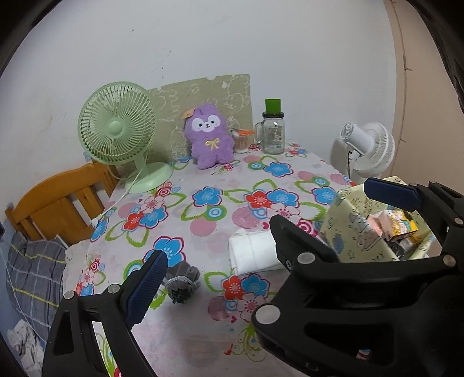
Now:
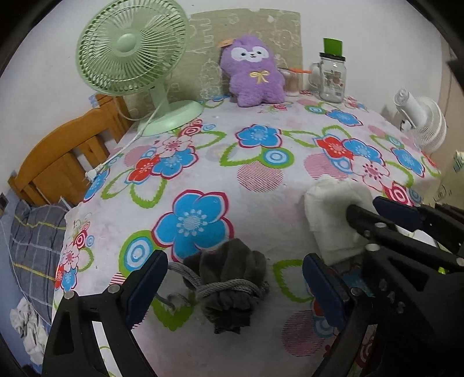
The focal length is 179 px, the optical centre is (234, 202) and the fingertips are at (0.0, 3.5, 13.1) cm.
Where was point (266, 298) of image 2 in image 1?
[198, 289]
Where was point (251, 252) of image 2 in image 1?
[190, 266]
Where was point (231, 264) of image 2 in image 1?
[179, 271]
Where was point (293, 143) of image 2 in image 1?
[228, 201]
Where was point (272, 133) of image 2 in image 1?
[216, 194]
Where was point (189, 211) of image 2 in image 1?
[163, 248]
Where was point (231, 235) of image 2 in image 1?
[184, 260]
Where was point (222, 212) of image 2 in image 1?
[180, 248]
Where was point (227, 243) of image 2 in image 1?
[179, 262]
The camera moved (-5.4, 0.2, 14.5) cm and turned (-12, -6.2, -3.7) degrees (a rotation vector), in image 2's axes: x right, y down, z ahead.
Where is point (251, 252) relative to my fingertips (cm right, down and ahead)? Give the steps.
Match in image 1: (190, 266)
Lens distortion: too large to triangulate
Depth by eye ≈ 12.4 cm
Right of the camera = (x - centre x) · depth / focal length = (251 - 234) · 12.4 / 179 = 1.2 cm
Down from the camera = (y - centre y) · depth / focal length = (252 - 202) · 12.4 / 179 = 3.5 cm
From the fingertips = (right, down, depth) - fingertips = (1.2, 3.5, 12.4) - (0.0, 3.5, 13.1) = (1.2, 0.0, -0.7) cm
Between the fingers? yes
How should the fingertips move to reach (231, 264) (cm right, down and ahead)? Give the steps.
Match in image 1: (179, 271)
Lens distortion: too large to triangulate
Depth by eye ≈ 11.2 cm
Right of the camera = (x - centre x) · depth / focal length = (231 - 234) · 11.2 / 179 = -0.2 cm
Down from the camera = (y - centre y) · depth / focal length = (264 - 202) · 11.2 / 179 = 3.9 cm
From the fingertips = (right, down, depth) - fingertips = (-0.2, 3.9, 11.2) - (0.0, 3.5, 13.1) = (-0.2, 0.4, -1.9) cm
Between the fingers? yes
